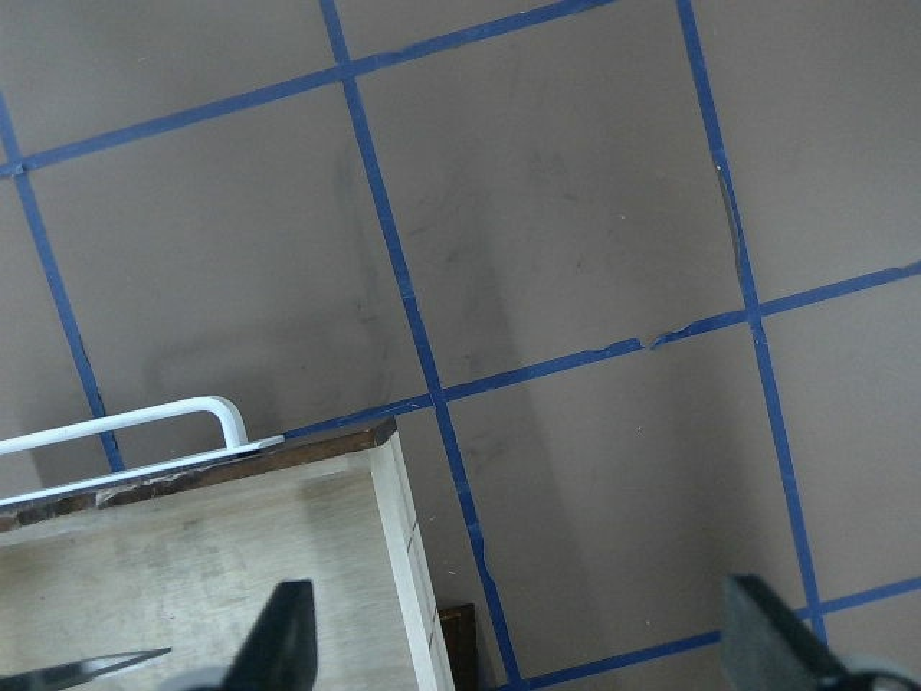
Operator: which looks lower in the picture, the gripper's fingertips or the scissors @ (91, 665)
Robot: In the picture, the scissors @ (91, 665) appears lower than the gripper's fingertips.
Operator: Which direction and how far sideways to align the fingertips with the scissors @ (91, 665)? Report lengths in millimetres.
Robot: Maybe 181 millimetres to the left.
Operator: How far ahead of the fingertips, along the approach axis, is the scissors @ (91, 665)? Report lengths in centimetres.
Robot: 13.3 centimetres from the fingertips.
